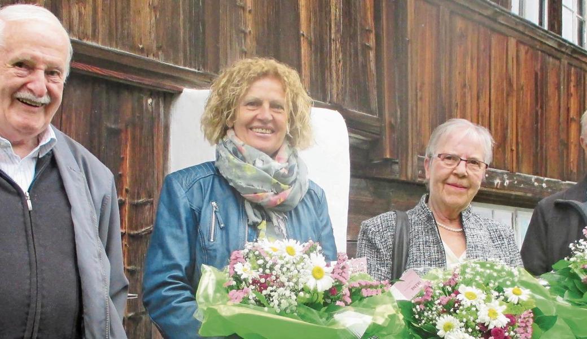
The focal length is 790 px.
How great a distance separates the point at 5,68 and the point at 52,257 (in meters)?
0.59

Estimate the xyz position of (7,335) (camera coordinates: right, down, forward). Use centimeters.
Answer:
(-80, 46, 220)

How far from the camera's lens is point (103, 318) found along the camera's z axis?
2.39 metres

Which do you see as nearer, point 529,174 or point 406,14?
point 406,14

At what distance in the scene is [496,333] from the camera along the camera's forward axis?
2.40 m

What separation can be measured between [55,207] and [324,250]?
3.37ft

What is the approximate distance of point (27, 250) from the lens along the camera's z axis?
2.25 meters

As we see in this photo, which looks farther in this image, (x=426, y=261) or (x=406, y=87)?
(x=406, y=87)

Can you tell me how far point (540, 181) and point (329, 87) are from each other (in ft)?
10.7

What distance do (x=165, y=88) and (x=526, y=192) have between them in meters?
4.32

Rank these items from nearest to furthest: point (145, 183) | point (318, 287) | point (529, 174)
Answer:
point (318, 287)
point (145, 183)
point (529, 174)

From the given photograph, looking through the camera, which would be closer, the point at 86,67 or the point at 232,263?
the point at 232,263

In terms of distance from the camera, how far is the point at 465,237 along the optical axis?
3332 millimetres

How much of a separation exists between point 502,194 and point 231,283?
5080 mm

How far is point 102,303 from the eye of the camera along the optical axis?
7.84 feet

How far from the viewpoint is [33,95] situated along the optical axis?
2.38 meters

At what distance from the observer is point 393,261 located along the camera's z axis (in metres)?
3.14

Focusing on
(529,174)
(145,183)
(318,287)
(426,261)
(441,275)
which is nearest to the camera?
(318,287)

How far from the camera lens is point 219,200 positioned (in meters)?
2.74

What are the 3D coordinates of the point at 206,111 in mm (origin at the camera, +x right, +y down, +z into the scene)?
(-333, -223, 3000)

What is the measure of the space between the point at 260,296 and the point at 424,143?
384 cm

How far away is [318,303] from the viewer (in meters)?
2.26

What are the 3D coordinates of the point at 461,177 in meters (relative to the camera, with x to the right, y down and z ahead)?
(0.71, 0.03, 3.30)
